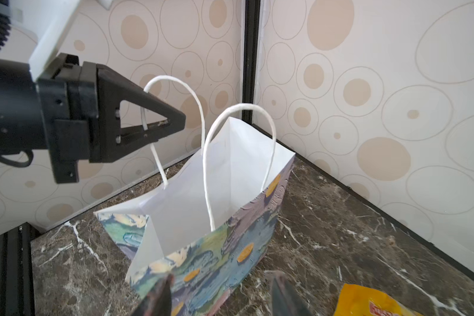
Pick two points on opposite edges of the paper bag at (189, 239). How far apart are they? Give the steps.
Actual size ≈ 20.9 cm
Edges: (131, 285), (293, 158)
Size in pixels = √((293 − 131)² + (285 − 158)²) = 206 px
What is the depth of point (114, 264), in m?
0.428
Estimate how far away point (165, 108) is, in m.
0.183
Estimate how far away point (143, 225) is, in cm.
20.0
